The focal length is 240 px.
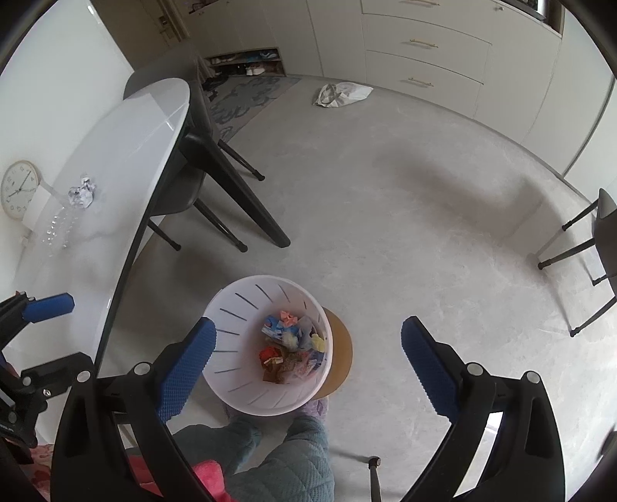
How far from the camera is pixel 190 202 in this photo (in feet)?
2.35

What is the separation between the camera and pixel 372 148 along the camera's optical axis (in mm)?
1164

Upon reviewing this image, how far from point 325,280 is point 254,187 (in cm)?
63.7

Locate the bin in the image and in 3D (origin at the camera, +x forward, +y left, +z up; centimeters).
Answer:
(231, 309), at (46.4, 15.9, -11.1)

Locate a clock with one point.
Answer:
(19, 189)

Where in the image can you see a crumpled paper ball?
(81, 191)

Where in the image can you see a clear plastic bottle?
[58, 228]

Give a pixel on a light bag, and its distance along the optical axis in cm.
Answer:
(341, 94), 130.2 cm

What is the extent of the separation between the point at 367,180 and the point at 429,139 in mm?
516

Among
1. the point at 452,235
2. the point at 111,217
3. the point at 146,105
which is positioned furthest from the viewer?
the point at 452,235

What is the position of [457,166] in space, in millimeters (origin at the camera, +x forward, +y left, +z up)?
(1026, -809, 480)

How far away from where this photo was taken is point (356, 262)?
37.15 inches

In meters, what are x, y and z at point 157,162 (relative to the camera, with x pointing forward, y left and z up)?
(0.278, 0.221, 0.136)

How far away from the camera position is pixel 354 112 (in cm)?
131.3

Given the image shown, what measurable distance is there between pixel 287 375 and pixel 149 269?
1.10 m

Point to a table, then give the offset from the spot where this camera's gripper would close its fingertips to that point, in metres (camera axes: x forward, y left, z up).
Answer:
[142,154], offset (0.175, 0.283, 0.208)

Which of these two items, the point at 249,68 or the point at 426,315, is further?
the point at 249,68

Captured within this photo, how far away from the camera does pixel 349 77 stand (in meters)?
1.40

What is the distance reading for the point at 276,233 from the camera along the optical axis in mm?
903

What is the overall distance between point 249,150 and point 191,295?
917 millimetres

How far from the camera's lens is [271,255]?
1.03 m

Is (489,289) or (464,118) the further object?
(464,118)

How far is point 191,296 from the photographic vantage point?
3.368 feet
